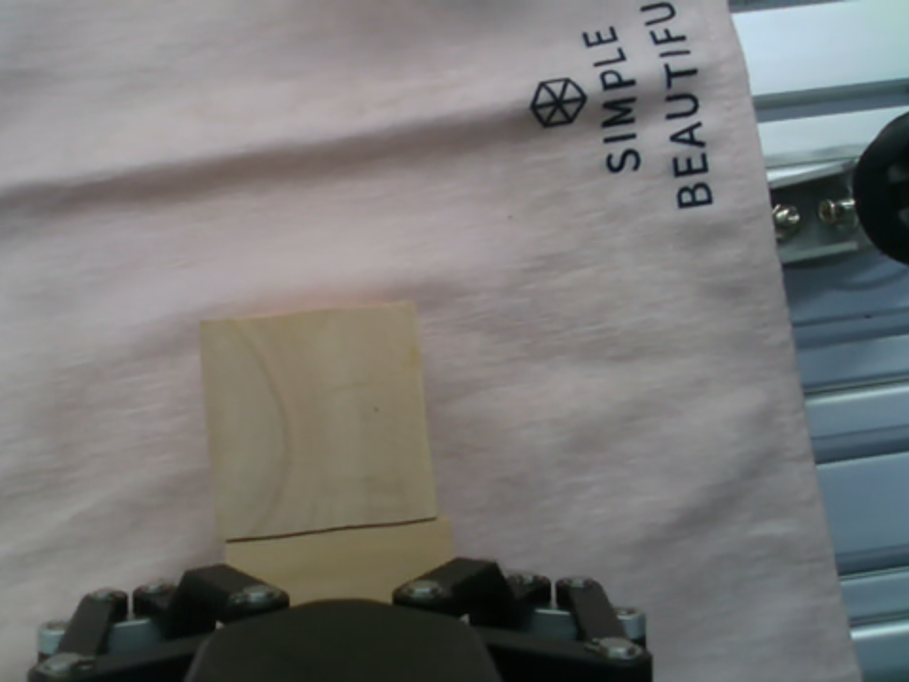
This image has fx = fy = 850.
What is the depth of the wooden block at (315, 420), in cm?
23.1
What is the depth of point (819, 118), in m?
0.303
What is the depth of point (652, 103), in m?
0.291
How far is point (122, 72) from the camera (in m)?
0.290
